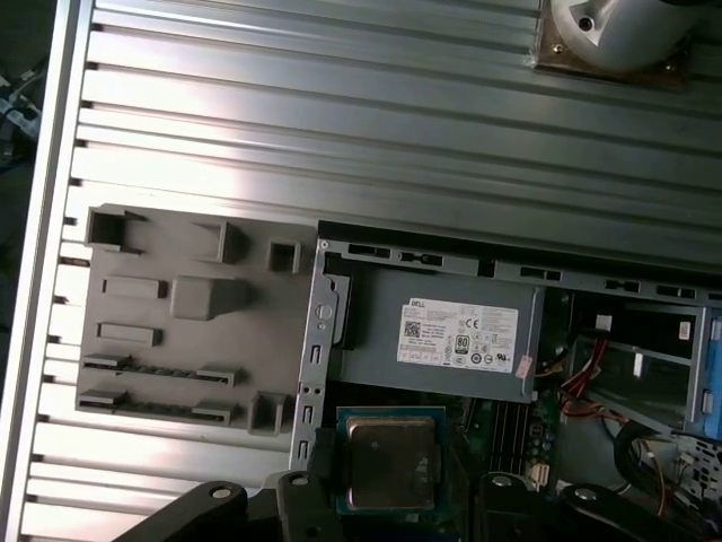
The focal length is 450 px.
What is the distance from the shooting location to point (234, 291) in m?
0.394

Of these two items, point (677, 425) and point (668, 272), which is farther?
point (677, 425)

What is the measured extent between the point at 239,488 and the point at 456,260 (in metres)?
0.213

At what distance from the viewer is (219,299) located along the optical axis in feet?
1.100

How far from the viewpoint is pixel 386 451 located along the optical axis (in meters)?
0.150

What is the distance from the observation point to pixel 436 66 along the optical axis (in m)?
0.462

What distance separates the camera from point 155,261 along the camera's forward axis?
1.446ft

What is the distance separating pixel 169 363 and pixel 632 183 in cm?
50.9

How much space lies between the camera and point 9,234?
126.2 centimetres

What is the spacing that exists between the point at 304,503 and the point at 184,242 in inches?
15.37

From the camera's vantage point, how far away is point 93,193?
1.473 ft

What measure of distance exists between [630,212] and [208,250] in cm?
43.7

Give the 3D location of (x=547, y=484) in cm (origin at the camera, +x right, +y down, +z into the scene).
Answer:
(18.2, 20.2, 43.1)

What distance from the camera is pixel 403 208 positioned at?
0.458m

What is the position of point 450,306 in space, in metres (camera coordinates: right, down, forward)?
(0.059, 0.019, 0.295)

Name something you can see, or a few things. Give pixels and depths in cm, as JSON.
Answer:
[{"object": "cpu", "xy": [388, 460], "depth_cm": 15.1}, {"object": "grey power supply", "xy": [457, 340], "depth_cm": 29.6}, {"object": "grey fixture tray", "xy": [192, 316], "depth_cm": 30.5}]

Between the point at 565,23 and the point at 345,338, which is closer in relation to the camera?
the point at 345,338

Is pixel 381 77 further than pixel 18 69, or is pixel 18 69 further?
pixel 18 69
